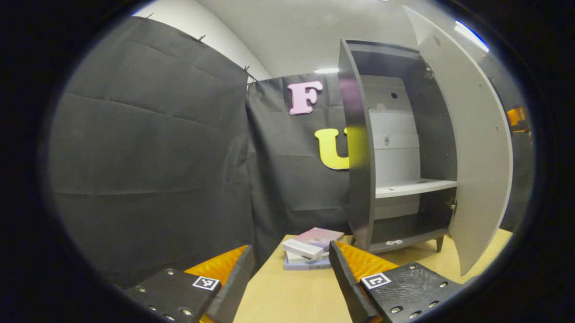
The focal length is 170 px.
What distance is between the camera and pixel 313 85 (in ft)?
3.957

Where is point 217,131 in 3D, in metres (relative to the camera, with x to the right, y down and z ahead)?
(-0.436, -0.210, 0.936)

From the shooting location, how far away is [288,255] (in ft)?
1.776

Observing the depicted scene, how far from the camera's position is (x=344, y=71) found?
0.563 m

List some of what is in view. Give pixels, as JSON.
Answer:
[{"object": "wooden table", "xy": [287, 300]}]

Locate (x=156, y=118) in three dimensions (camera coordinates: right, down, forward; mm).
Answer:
(-593, -219, 539)

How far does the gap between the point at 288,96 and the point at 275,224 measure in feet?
3.732

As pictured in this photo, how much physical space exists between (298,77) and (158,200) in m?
1.453

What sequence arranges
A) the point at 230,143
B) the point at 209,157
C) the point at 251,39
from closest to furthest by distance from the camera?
the point at 209,157, the point at 230,143, the point at 251,39

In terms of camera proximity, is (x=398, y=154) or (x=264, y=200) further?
(x=264, y=200)

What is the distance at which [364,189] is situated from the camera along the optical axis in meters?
0.493

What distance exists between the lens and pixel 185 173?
27.09 inches

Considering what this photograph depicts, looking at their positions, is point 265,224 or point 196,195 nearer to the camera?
point 196,195

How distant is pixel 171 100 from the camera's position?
60.7 centimetres

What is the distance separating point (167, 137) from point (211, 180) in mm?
367

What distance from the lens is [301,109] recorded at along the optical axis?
1200 mm

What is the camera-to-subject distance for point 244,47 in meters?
2.053

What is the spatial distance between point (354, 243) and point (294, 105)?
114.5cm
